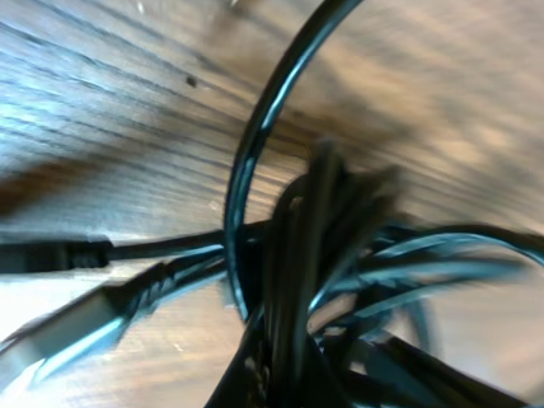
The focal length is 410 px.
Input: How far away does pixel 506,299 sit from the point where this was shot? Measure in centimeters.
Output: Looks like 34.6 cm.
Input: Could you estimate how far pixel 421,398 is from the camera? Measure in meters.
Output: 0.167 m.
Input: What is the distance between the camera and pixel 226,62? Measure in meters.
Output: Close to 0.099 m.
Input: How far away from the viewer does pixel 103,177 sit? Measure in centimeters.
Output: Pixel 103,177 sits about 11.4 cm away.
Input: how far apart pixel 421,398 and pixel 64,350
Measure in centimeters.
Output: It's about 13.6 cm.
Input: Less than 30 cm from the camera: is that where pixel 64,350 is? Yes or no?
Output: Yes.
